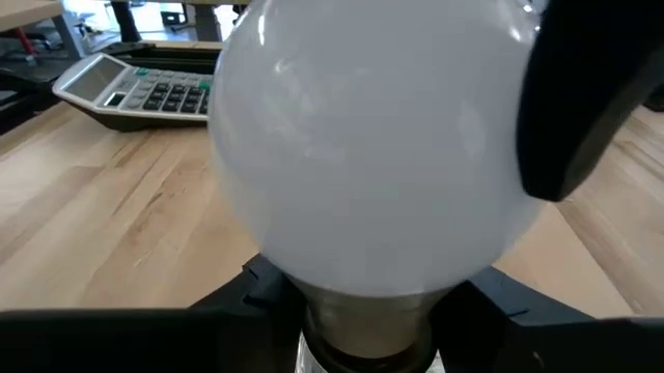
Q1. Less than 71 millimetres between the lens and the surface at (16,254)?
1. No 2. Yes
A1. 1. No

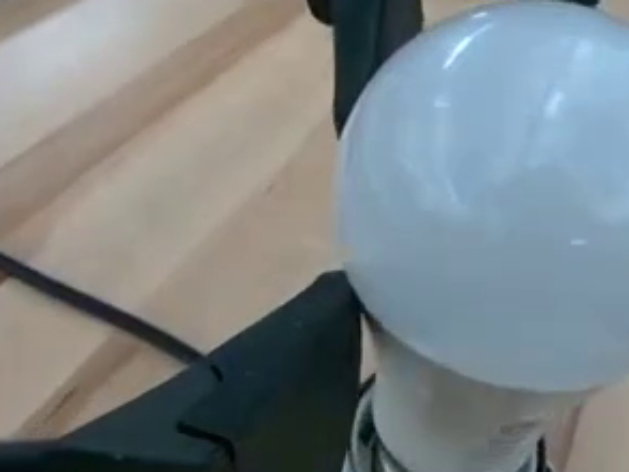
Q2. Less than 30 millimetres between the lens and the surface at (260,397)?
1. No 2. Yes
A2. 1. No

